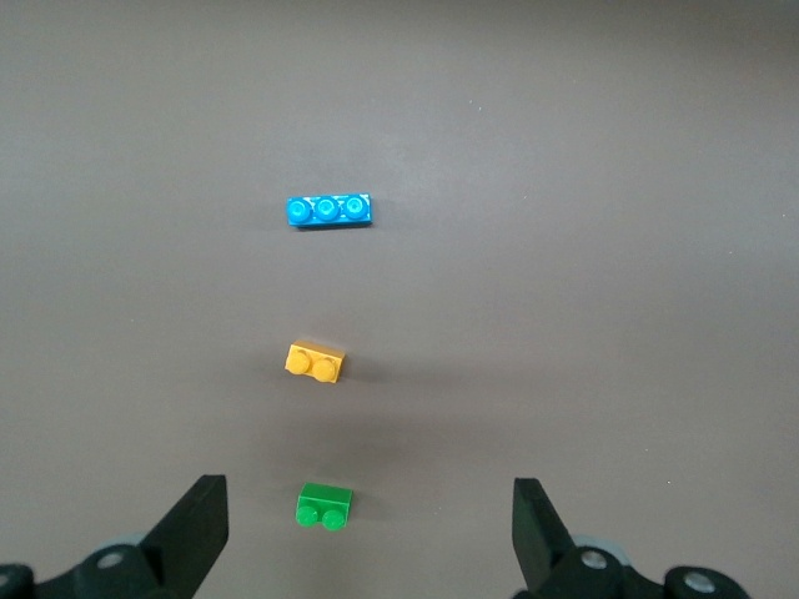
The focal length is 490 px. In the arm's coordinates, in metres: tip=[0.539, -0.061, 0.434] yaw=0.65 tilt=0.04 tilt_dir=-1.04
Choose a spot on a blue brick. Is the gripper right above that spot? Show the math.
Blue brick: at (306, 211)
Going straight down, the gripper lands at: (397, 309)
Error right in the image ≈ -0.098 m
Error up in the image ≈ 0.119 m
Image right, in the arm's axes = (cos(yaw), sin(yaw)) = (cos(0.65), sin(0.65)) = (0.796, 0.605)
Image up, in the arm's axes = (-sin(yaw), cos(yaw)) = (-0.605, 0.796)
Move = error right × image right + error up × image up = -0.098 × (0.796, 0.605) + 0.119 × (-0.605, 0.796) = (-0.150, 0.035) m
Goal = tip + move = (0.539, -0.061) + (-0.150, 0.035) = (0.389, -0.026) m
Distance to move = √((-0.150)² + 0.035²) = 0.154 m
Lined up (within 0.02 m)? 0.154 ≥ 0.02, so no
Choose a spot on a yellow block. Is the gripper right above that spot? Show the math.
Yellow block: at (308, 358)
Going straight down, the gripper lands at: (397, 309)
Error right in the image ≈ -0.103 m
Error up in the image ≈ -0.049 m
Image right, in the arm's axes = (cos(yaw), sin(yaw)) = (cos(0.65), sin(0.65)) = (0.796, 0.605)
Image up, in the arm's axes = (-sin(yaw), cos(yaw)) = (-0.605, 0.796)
Move = error right × image right + error up × image up = -0.103 × (0.796, 0.605) + (-0.049) × (-0.605, 0.796) = (-0.052, -0.101) m
Goal = tip + move = (0.539, -0.061) + (-0.052, -0.101) = (0.487, -0.162) m
Distance to move = √((-0.052)² + (-0.101)²) = 0.114 m
Lined up (within 0.02 m)? 0.114 ≥ 0.02, so no
